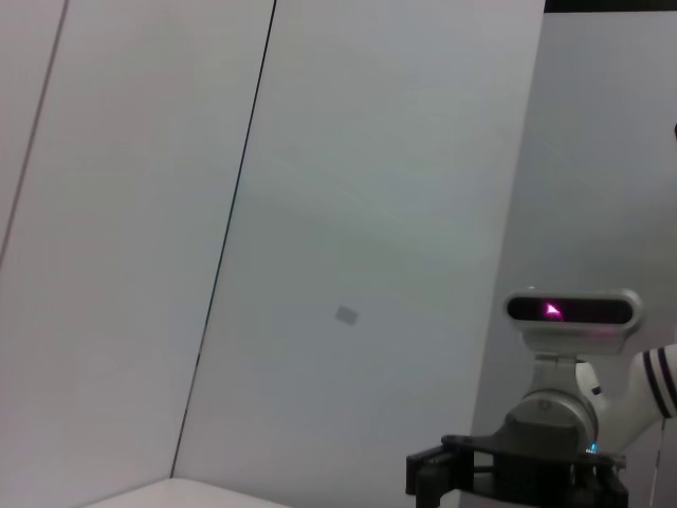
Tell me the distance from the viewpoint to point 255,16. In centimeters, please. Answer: Roughly 87.8 centimeters from the viewpoint.
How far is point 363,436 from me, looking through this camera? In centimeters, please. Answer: I'd say 85.5 centimeters.
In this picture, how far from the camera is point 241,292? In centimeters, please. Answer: Close to 89.3 centimeters.
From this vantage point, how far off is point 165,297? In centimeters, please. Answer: It's about 78.3 centimeters away.
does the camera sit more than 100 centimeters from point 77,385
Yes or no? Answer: no
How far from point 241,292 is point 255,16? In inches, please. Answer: It comes to 14.8 inches.
